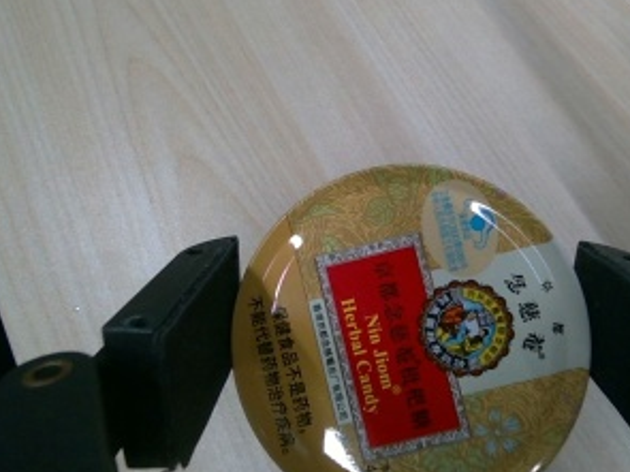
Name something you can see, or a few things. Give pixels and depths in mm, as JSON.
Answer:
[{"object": "round candy tin", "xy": [408, 332], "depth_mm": 75}]

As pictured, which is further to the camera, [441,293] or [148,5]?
[148,5]

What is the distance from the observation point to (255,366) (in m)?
0.077

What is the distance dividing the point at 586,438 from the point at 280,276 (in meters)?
0.098

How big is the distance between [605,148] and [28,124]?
0.619 feet

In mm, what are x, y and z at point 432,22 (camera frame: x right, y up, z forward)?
(40, 73, 155)

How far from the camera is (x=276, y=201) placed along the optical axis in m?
0.145

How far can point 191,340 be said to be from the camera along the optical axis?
0.071 meters

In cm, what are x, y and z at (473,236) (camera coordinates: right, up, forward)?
(2.6, 0.0, 7.5)

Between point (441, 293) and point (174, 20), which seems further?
point (174, 20)

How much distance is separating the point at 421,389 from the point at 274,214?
8.3 centimetres

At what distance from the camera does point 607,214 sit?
13.1 cm

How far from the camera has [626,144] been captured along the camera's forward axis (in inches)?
5.32

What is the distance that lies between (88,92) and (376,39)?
0.329 ft

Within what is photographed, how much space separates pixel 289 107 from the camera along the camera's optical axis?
153 millimetres

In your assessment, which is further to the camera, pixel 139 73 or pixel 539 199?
pixel 139 73

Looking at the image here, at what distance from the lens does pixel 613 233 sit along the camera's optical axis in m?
0.129

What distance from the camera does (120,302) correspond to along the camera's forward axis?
5.65 inches
